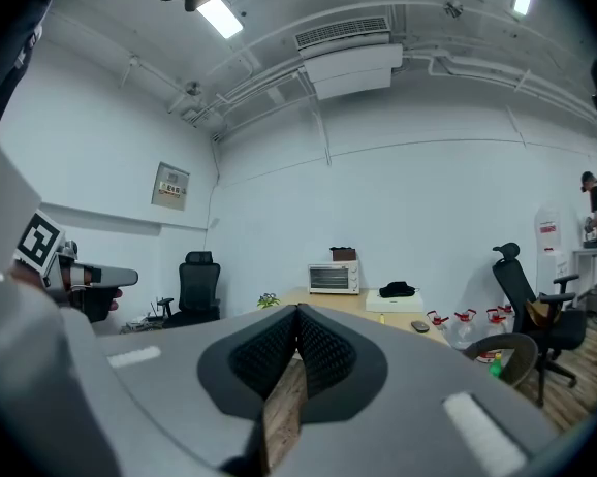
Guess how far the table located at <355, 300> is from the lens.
In this image, the depth of the table located at <355, 300> is roughly 102.1 cm.
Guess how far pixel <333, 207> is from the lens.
In this image, the depth of pixel <333, 207> is roughly 149.5 cm.
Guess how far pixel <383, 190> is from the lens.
In this image, the depth of pixel <383, 190> is roughly 131.3 cm.
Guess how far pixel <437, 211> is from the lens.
In this image, the depth of pixel <437, 211> is roughly 110.9 cm.
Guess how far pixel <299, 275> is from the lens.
In this image, the depth of pixel <299, 275> is roughly 158.6 cm.
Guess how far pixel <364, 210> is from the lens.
In this image, the depth of pixel <364, 210> is roughly 137.8 cm.
